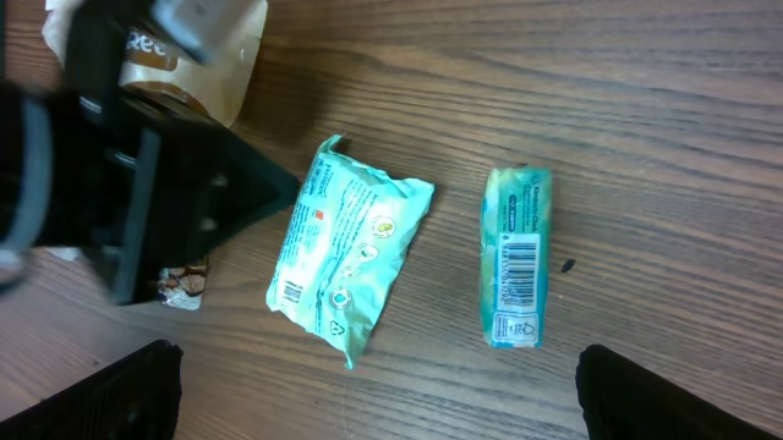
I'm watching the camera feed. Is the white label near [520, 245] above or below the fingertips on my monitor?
above
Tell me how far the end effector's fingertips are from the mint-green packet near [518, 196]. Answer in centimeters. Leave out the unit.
9.2
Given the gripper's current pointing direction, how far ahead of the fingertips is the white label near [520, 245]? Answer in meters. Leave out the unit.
0.069
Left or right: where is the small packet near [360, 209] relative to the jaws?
left
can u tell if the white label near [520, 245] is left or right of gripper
right
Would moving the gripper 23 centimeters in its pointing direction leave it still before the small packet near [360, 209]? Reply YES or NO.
NO
